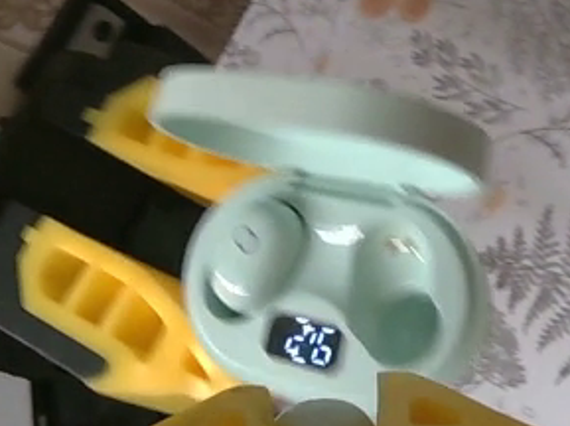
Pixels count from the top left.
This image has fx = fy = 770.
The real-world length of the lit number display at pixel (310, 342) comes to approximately 14 millimetres.
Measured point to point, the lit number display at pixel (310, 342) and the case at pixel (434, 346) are 22 millimetres apart.
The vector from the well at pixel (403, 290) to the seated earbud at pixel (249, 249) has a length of 30 millimetres.
